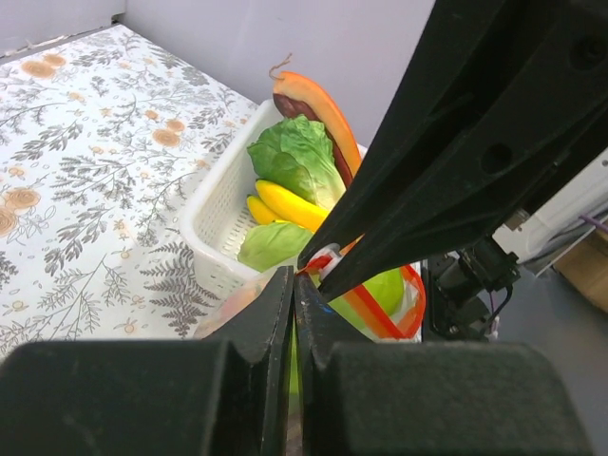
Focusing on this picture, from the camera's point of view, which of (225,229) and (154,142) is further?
(154,142)

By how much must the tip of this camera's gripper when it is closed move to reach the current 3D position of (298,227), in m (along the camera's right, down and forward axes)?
(0.004, -0.022, 0.261)

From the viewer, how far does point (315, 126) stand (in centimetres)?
53.4

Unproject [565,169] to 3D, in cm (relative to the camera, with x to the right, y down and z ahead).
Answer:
(10.3, -2.4, 14.1)

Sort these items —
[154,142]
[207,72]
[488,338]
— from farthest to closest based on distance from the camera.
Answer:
[207,72] > [488,338] > [154,142]

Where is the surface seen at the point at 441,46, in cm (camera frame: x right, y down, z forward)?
(4.6, -5.8, 11.6)

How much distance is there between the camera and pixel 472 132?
0.114m

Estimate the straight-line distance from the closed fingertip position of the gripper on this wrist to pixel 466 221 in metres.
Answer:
0.070

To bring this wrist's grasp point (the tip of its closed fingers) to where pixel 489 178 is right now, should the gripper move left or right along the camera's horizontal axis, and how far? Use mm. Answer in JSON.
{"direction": "right", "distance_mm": 61}

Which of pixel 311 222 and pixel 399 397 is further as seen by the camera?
pixel 311 222

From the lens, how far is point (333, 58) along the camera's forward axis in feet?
2.346

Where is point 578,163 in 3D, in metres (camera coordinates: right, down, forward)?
(0.105, -0.025, 0.137)

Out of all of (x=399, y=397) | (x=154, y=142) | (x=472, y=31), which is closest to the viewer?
(x=399, y=397)

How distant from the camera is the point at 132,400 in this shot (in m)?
0.030

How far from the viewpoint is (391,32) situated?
0.665m

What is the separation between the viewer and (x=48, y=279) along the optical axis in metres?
0.357

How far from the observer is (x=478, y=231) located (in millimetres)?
157

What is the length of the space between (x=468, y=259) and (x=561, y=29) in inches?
20.19

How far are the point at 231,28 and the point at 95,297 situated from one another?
591 mm

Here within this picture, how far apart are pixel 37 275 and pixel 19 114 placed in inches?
9.73

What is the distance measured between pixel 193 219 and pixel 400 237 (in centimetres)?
25.3

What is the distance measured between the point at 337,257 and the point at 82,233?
360 mm

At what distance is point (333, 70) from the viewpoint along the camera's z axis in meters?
0.729

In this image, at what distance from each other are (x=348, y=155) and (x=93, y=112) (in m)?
0.378

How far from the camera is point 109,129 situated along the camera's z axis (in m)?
0.525

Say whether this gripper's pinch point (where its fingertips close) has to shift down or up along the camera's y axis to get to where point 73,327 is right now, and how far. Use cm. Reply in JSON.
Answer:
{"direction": "down", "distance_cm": 7.0}

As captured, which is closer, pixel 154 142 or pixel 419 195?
pixel 419 195
